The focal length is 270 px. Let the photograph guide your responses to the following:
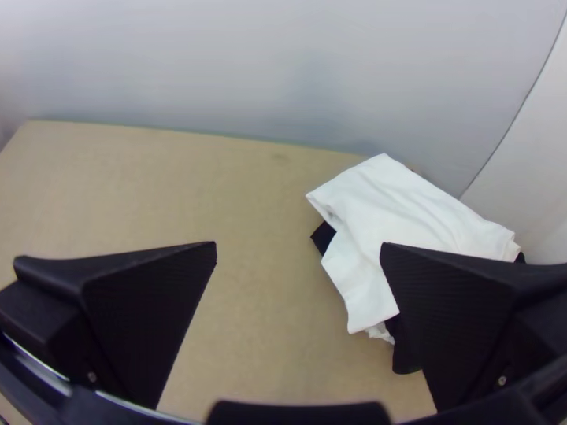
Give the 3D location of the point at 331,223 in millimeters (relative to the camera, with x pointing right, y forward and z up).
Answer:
(73, 412, -18)

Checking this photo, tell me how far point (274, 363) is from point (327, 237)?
8.04 inches

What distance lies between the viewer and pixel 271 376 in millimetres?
313

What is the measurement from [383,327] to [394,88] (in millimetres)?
458

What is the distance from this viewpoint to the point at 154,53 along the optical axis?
0.449 metres

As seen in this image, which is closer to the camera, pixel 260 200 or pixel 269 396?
pixel 269 396

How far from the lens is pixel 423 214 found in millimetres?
336

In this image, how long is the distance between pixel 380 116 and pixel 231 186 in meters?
0.359

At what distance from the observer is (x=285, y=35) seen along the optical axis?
419 millimetres

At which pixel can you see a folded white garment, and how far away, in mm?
(403, 213), 340 mm

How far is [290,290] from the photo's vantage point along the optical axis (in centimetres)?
38.6

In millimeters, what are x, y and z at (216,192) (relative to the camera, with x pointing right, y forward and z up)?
(-119, 474, 34)

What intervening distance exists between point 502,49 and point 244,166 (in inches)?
24.46

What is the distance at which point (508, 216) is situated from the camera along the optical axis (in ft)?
2.109

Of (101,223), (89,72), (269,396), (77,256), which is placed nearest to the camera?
(269,396)

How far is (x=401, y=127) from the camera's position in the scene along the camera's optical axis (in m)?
0.570

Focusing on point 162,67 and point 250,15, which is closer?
point 250,15

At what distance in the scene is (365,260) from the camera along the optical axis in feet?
1.135
